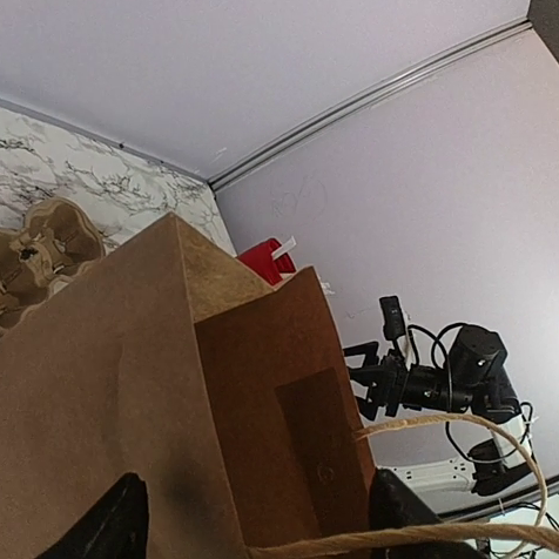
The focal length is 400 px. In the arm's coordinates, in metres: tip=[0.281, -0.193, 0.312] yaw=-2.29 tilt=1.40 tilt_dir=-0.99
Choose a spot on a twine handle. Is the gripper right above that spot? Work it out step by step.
Twine handle: pixel (423, 538)
Where the gripper would land: (187, 504)
Offset right in the image ~ -0.004 m
Offset up in the image ~ -0.021 m
Image right, in the arm's axes = (cos(yaw), sin(yaw)) = (cos(-2.29), sin(-2.29)) = (-0.659, -0.752)
Image up, in the arm's axes = (-sin(yaw), cos(yaw)) = (0.752, -0.659)
Move = offset right * image right + offset up * image up = -0.004 * (-0.659, -0.752) + (-0.021) * (0.752, -0.659) = (-0.013, 0.017) m
Goal = tip + move = (0.281, -0.193) + (-0.013, 0.017) = (0.268, -0.176) m
Length of the move = sqrt((-0.013)**2 + 0.017**2) = 0.021 m
Lined up (within 0.02 m)? 0.021 >= 0.02, so no
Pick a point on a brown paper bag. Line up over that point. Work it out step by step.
Brown paper bag: pixel (105, 419)
Where the gripper would land: (187, 504)
Offset right in the image ~ -0.016 m
Offset up in the image ~ 0.029 m
Image right, in the arm's axes = (cos(yaw), sin(yaw)) = (cos(-2.29), sin(-2.29)) = (-0.659, -0.752)
Image up, in the arm's axes = (-sin(yaw), cos(yaw)) = (0.752, -0.659)
Move = offset right * image right + offset up * image up = -0.016 * (-0.659, -0.752) + 0.029 * (0.752, -0.659) = (0.032, -0.007) m
Goal = tip + move = (0.281, -0.193) + (0.032, -0.007) = (0.313, -0.200) m
Length of the move = sqrt(0.032**2 + (-0.007)**2) = 0.033 m
Lined up before moving (within 0.02 m)? 0.033 >= 0.02, so no
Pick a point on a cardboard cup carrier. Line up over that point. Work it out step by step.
Cardboard cup carrier: pixel (24, 261)
Where the gripper would land: (187, 504)
Offset right in the image ~ -0.030 m
Offset up in the image ~ 0.251 m
Image right, in the arm's axes = (cos(yaw), sin(yaw)) = (cos(-2.29), sin(-2.29)) = (-0.659, -0.752)
Image up, in the arm's axes = (-sin(yaw), cos(yaw)) = (0.752, -0.659)
Move = offset right * image right + offset up * image up = -0.030 * (-0.659, -0.752) + 0.251 * (0.752, -0.659) = (0.209, -0.143) m
Goal = tip + move = (0.281, -0.193) + (0.209, -0.143) = (0.490, -0.336) m
Length of the move = sqrt(0.209**2 + (-0.143)**2) = 0.253 m
Lined up before moving (within 0.02 m)? 0.253 >= 0.02, so no
